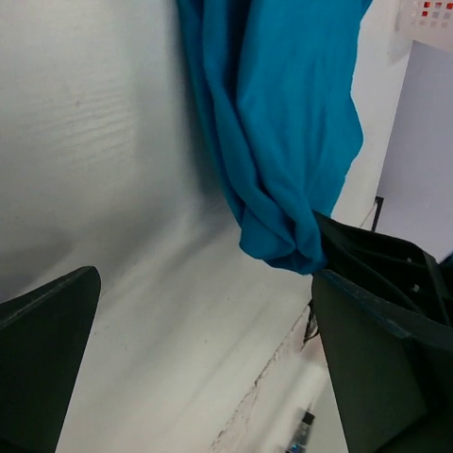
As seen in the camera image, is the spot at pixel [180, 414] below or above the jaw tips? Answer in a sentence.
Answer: In the camera image, the spot at pixel [180, 414] is below the jaw tips.
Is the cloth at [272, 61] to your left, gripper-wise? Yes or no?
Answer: No.
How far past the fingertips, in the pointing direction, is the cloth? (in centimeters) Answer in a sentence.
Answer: That'd be 8.9 cm.
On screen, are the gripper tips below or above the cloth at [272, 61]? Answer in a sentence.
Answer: The gripper tips appear below the cloth at [272, 61] in the picture.
